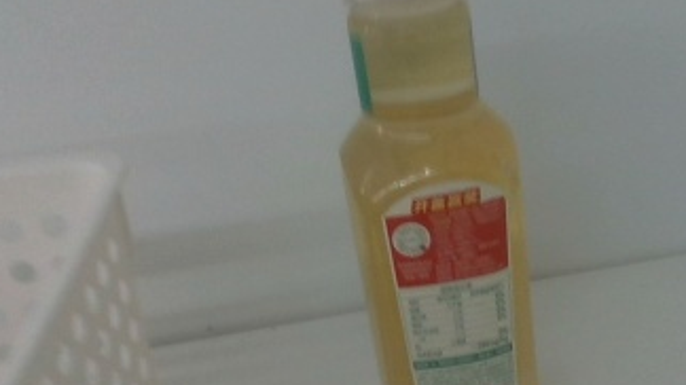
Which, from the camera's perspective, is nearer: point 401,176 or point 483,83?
point 401,176

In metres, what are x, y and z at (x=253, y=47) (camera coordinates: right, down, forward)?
(-0.040, -0.066, 0.450)

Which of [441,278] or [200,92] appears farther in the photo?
[200,92]

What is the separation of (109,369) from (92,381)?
18 millimetres

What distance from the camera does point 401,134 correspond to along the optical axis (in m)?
0.313

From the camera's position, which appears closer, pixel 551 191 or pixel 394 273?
pixel 394 273

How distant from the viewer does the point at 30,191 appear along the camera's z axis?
0.345 metres

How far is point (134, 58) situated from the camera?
1.476 ft

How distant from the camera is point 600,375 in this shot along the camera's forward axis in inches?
17.22

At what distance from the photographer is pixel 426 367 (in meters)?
0.344

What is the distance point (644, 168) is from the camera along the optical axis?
48.0 centimetres

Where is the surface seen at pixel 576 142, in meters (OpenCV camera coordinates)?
(0.117, -0.025, 0.473)

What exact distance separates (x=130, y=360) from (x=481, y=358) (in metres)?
0.123

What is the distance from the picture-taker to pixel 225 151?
0.472m

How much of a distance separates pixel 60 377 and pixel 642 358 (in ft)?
0.916

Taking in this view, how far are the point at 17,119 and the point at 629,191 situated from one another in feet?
0.975

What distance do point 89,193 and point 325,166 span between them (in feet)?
0.501

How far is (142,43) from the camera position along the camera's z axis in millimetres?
447

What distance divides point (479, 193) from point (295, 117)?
0.563 feet

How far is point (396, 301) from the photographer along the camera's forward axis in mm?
331

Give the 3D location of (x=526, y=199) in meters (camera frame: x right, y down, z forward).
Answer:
(0.094, 0.003, 0.487)
